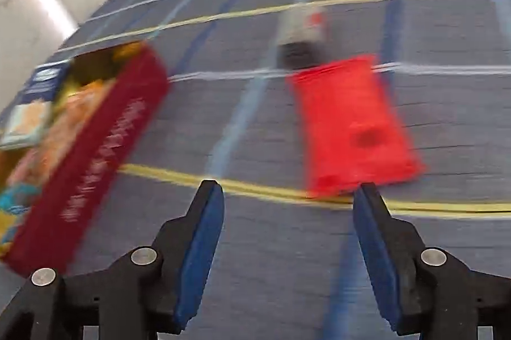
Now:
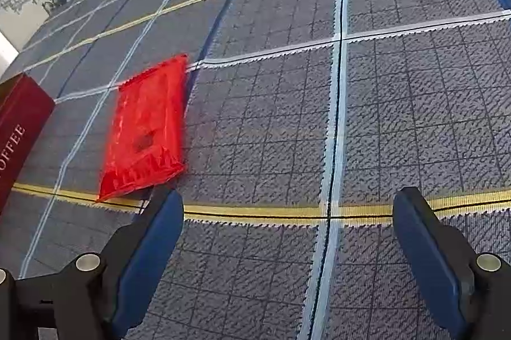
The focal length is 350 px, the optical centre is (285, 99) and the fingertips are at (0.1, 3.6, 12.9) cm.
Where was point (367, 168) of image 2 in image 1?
out of view
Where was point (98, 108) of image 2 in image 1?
[255, 94]
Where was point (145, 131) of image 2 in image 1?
[361, 128]
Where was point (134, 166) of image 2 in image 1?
[360, 163]
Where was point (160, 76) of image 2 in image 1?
[355, 73]
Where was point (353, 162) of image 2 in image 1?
out of view
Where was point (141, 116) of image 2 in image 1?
[347, 112]
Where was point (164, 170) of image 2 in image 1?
[398, 168]
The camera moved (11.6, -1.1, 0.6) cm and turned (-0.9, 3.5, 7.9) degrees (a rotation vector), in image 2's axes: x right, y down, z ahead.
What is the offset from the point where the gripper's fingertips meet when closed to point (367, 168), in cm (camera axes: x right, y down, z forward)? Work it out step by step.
In image 1: out of view, so can't triangulate
Depth ≈ 14.0 cm
Right of the camera ≈ 3.4 cm
Down from the camera ≈ 2.9 cm
From the fingertips = (right, down, depth) − fingertips = (3.4, 2.9, 14.0) − (0.1, 3.6, 12.9) = (3.3, -0.7, 1.1) cm
Is that point where the fingertips would close? maybe
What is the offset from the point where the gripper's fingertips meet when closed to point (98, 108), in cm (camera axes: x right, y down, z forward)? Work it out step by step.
In image 1: (255, 94)
Lens distortion: too large to triangulate
Depth ≈ 26.7 cm
Right of the camera ≈ -16.0 cm
Down from the camera ≈ 0.8 cm
From the fingertips = (right, down, depth) − fingertips = (-16.0, 0.8, 26.7) − (0.1, 3.6, 12.9) = (-16.1, -2.8, 13.8) cm
Is that point where the fingertips would close? no
